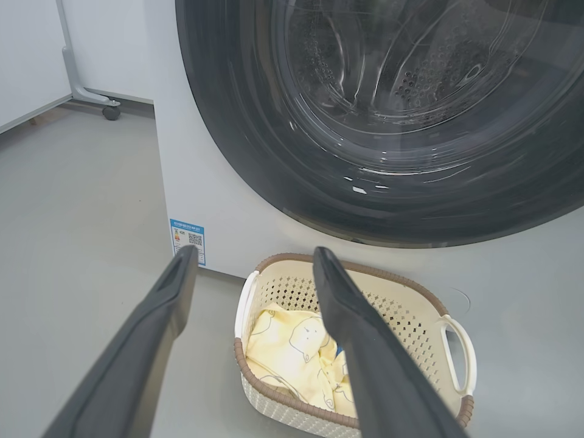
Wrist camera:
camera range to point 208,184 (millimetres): 440
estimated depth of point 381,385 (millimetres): 65
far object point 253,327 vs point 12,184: point 12,184
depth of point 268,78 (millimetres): 336
